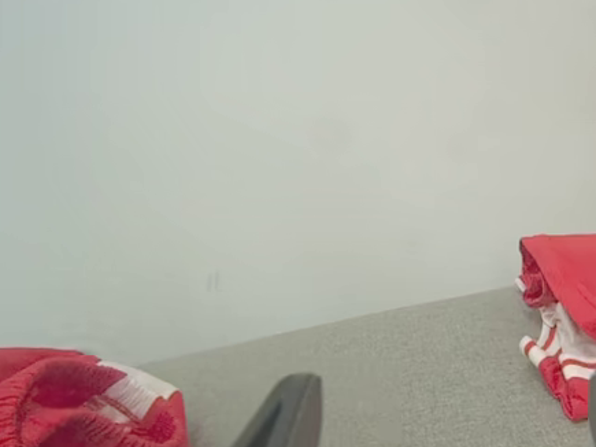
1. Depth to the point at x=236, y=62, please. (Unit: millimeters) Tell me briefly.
Maybe 600 millimeters.
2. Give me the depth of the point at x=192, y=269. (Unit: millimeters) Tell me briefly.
Roughly 647 millimeters.
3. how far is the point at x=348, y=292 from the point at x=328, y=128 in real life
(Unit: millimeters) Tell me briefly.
Straight line: 145 millimeters.
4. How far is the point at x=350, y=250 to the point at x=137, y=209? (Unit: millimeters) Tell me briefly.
Around 180 millimeters.
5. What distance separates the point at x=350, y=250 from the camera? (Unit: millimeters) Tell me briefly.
It's 626 millimeters away.
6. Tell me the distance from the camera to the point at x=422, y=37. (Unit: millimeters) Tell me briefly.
It's 577 millimeters away.
